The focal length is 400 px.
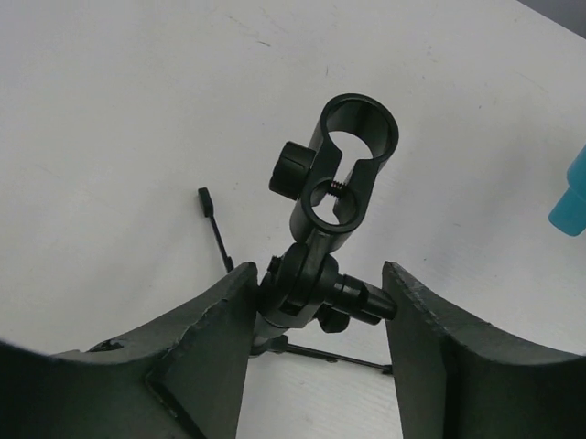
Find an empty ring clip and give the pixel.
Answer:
[350,146]

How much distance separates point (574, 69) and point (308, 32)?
351mm

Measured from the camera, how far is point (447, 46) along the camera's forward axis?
0.446m

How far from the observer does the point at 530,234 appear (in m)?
0.367

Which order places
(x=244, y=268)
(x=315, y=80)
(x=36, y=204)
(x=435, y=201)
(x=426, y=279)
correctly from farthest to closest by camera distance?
1. (x=315, y=80)
2. (x=435, y=201)
3. (x=426, y=279)
4. (x=36, y=204)
5. (x=244, y=268)

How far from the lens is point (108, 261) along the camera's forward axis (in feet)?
0.953

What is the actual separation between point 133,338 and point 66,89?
32.3 cm

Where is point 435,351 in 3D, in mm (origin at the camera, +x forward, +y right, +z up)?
(79, 29, -27)

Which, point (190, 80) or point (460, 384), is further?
point (190, 80)

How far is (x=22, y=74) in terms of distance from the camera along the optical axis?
0.335 meters

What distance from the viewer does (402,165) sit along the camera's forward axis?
14.55 inches

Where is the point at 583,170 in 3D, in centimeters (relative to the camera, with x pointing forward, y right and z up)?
(17.3, 13.5, 2.3)

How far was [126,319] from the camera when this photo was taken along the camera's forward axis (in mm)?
278

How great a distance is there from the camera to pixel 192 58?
37.2cm

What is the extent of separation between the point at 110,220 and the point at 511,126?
1.325 ft

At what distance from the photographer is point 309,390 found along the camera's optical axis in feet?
0.919

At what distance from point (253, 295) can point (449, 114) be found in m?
0.350

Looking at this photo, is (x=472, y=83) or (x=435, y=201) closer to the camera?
(x=435, y=201)
